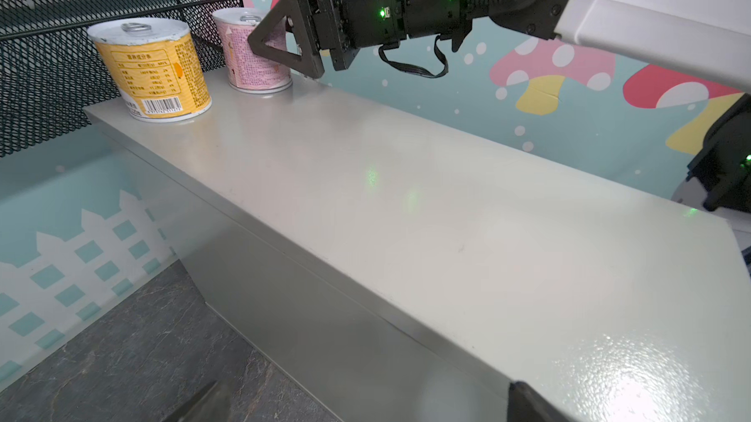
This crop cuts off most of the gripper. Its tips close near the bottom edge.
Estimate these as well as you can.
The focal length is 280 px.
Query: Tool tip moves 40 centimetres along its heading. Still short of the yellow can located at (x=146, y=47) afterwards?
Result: no
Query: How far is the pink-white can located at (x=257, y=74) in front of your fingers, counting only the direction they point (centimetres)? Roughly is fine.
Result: 29 centimetres
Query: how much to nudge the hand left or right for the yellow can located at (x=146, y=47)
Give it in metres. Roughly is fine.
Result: left 0.17 metres
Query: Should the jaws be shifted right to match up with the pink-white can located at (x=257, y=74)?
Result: no
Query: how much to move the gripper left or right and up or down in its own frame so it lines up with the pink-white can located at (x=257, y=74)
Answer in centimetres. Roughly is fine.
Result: left 12 centimetres, up 10 centimetres
